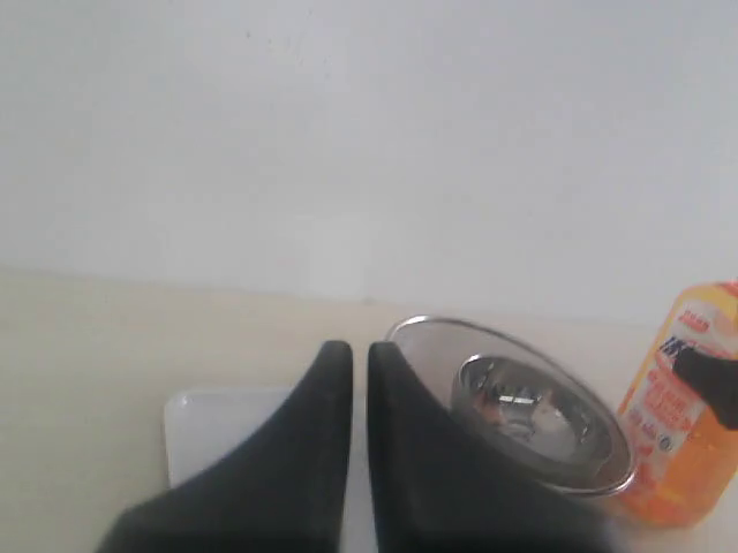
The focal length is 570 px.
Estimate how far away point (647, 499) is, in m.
0.50
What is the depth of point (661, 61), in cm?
71.8
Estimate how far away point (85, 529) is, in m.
0.34
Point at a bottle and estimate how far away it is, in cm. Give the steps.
Location: (677, 425)
Endpoints: (678, 297), (678, 524)
Size in the image = 524 - 297 = 227 px
Real size: about 19.6 cm
Depth = focal length * real size / size in the image = 570 * 19.6 / 227 = 49.2 cm
